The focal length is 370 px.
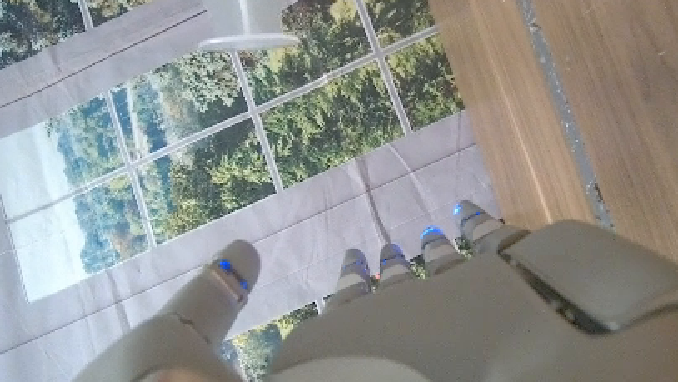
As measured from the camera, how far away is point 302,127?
544mm

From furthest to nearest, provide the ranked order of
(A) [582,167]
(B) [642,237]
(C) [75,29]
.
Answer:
(C) [75,29] > (A) [582,167] > (B) [642,237]

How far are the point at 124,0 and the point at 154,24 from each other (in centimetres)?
6.2

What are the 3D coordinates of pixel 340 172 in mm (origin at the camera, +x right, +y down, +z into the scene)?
(6, -24, 528)

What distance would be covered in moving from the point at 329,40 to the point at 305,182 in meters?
0.192

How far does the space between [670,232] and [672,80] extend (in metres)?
0.074

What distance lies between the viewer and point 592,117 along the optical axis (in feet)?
0.686

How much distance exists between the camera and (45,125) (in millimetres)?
615

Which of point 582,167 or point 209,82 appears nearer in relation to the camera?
point 582,167

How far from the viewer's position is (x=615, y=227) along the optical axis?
219 millimetres

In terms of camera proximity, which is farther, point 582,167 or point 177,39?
point 177,39

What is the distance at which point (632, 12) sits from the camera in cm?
15.3

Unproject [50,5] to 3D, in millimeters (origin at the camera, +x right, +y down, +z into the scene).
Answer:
(-441, -264, 636)

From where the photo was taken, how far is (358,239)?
0.516m

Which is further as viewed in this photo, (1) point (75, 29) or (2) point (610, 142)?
(1) point (75, 29)

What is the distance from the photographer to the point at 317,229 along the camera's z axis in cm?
52.7

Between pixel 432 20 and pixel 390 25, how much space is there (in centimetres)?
6.0

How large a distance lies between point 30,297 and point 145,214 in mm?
195

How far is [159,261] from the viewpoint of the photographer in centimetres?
56.2

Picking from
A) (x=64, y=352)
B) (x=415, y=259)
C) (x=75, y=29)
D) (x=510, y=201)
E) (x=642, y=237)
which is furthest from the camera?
(x=75, y=29)

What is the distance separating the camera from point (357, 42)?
539 mm

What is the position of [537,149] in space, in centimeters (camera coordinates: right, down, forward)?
(17.0, -3.3, 30.1)

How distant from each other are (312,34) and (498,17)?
1.037ft
